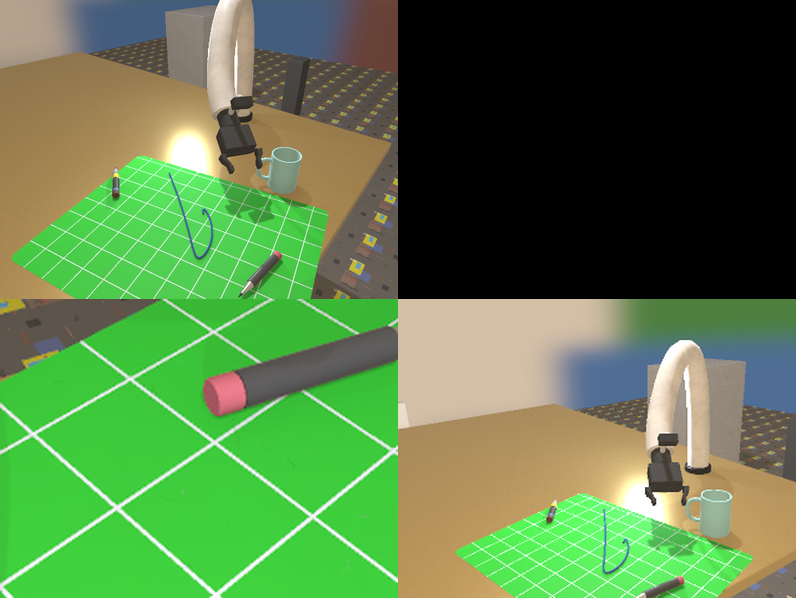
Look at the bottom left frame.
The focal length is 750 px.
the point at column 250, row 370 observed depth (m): 0.315
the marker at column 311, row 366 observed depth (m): 0.322
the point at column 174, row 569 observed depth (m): 0.263
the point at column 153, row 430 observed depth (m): 0.311
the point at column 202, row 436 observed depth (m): 0.310
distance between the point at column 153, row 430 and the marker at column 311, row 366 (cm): 7.3
